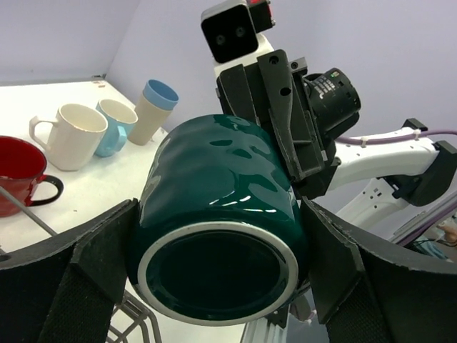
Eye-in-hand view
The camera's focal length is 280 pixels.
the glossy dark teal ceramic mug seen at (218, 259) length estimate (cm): 10.4
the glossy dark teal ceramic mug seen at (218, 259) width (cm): 7.0
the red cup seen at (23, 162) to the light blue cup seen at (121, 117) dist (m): 0.226
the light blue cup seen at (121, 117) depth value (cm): 60.4
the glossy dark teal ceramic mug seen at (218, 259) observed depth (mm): 107
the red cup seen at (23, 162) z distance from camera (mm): 420
